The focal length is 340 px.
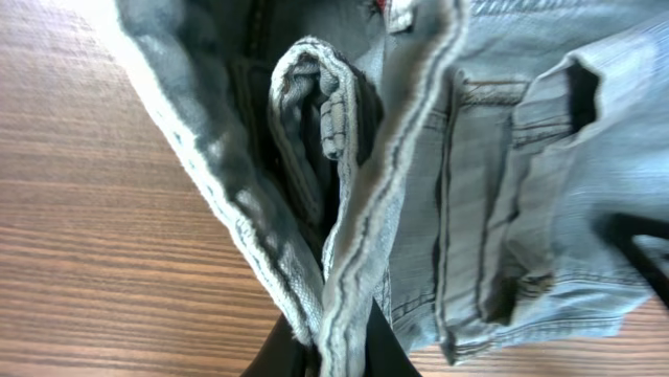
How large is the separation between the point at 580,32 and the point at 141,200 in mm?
270

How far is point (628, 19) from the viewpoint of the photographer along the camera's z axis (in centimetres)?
19.4

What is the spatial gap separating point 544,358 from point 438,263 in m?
0.171

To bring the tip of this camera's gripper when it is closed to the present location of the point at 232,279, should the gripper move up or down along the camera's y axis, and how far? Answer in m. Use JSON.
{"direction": "down", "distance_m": 0.025}

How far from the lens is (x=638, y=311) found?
0.978ft

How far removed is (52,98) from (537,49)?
0.262 meters

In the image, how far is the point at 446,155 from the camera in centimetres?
20.9

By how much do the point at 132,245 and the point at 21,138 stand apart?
0.078 m

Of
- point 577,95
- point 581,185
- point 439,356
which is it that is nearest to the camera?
point 577,95

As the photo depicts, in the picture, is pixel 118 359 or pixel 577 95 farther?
pixel 118 359

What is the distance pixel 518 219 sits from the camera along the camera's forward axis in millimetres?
230

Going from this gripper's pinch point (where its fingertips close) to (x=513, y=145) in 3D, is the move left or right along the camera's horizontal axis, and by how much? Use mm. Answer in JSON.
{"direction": "right", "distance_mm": 114}

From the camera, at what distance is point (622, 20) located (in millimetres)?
193

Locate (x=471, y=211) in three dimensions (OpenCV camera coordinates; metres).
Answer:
(0.091, 0.014, 0.225)

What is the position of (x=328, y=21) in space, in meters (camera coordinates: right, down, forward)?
(-0.003, -0.082, 0.166)

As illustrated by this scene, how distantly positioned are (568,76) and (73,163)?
0.287 meters

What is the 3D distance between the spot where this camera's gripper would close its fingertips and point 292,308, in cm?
2.1

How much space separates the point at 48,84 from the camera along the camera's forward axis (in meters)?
0.166

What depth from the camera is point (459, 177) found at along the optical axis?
8.50 inches

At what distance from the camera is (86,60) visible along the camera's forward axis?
16.5 cm

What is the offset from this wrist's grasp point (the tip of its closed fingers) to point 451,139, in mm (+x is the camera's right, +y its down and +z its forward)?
(72, -64, 111)

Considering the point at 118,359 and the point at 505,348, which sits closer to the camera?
the point at 118,359

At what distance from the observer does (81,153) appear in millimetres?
180

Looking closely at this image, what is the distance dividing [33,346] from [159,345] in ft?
0.246

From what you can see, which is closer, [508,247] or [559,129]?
[559,129]

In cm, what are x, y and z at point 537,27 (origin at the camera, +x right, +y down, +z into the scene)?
(11.4, -9.0, 18.8)

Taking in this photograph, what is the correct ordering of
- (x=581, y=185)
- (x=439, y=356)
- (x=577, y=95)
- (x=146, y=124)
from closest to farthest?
(x=146, y=124) < (x=577, y=95) < (x=581, y=185) < (x=439, y=356)
